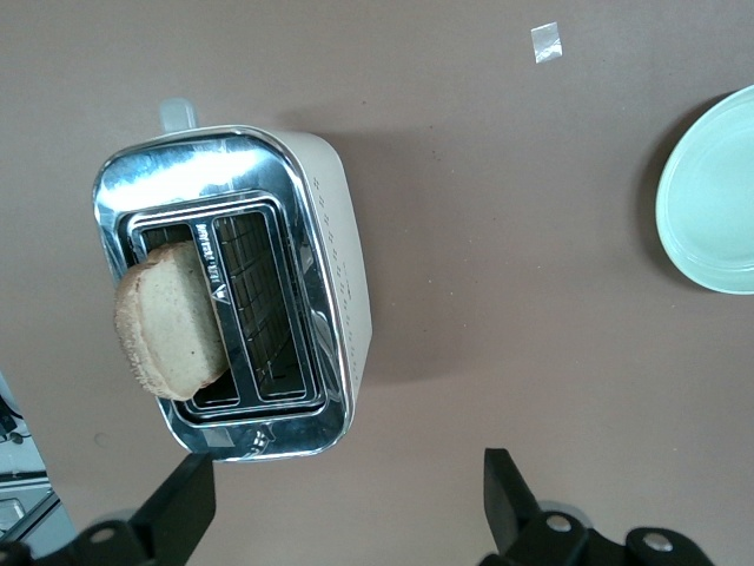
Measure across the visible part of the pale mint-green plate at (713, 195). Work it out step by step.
True span ≈ 16.6 cm
Opposite edges: (705, 113), (705, 285)
Span in the image = 285 − 113 = 172 px
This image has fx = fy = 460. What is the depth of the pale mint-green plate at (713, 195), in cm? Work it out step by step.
Distance = focal length × true span ÷ span in the image = 460 × 16.6 ÷ 172 = 44.4 cm
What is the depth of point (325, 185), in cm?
35.3
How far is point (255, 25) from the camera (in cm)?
43.3
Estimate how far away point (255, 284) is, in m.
0.351
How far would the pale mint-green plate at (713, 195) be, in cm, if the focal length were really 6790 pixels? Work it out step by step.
Distance = focal length × true span ÷ span in the image = 6790 × 16.6 ÷ 172 = 655.3 cm
